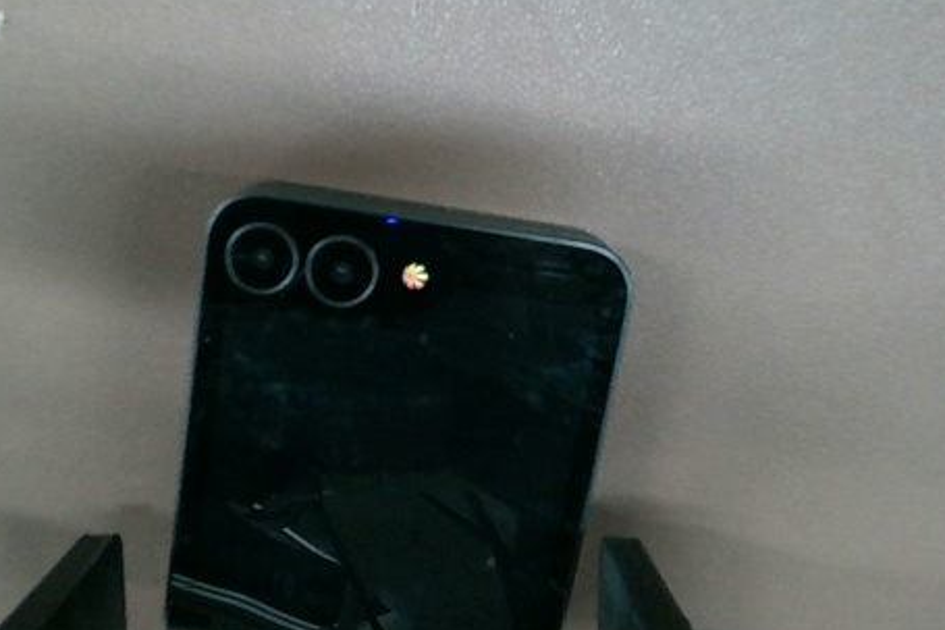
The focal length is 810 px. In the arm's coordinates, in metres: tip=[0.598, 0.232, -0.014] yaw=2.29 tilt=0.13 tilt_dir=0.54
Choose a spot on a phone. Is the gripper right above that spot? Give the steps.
Phone: at (403, 360)
Where the gripper would land: (363, 554)
Offset right in the picture ≈ 0.010 m
Offset up in the picture ≈ 0.050 m
Picture right, in the arm's axes = (cos(yaw), sin(yaw)) = (cos(2.29), sin(2.29)) = (-0.659, 0.752)
Picture up, in the arm's axes = (-sin(yaw), cos(yaw)) = (-0.752, -0.659)
Move = offset right × picture right + offset up × picture up = 0.010 × (-0.659, 0.752) + 0.050 × (-0.752, -0.659) = (-0.044, -0.025) m
New position = tip + move = (0.598, 0.232) + (-0.044, -0.025) = (0.554, 0.207) m
Distance to move = √((-0.044)² + (-0.025)²) = 0.051 m
Lined up (within 0.02 m)? 0.051 ≥ 0.02, so no
